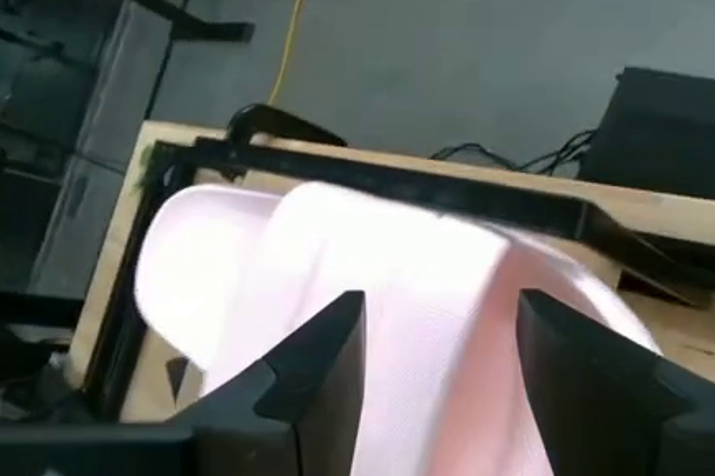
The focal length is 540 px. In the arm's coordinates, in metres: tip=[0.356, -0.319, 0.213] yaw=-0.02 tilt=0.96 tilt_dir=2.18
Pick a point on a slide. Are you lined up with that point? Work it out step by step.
Slide: at (420, 302)
Where the gripper would land if lowered straight down: (700, 377)
Offset right in the image: about -0.023 m
Offset up in the image: about 0.009 m
Image right, in the arm's axes = (cos(yaw), sin(yaw)) = (cos(-0.02), sin(-0.02)) = (1.000, -0.020)
Image up, in the arm's axes = (-sin(yaw), cos(yaw)) = (0.020, 1.000)
Move = offset right * image right + offset up * image up = -0.023 * (1.000, -0.020) + 0.009 * (0.020, 1.000) = (-0.023, 0.009) m
Goal = tip + move = (0.356, -0.319) + (-0.023, 0.009) = (0.333, -0.310) m
Distance to move = sqrt((-0.023)^2 + 0.009^2) = 0.025 m
Lined up (within 0.02 m)? 0.025 >= 0.02, so no
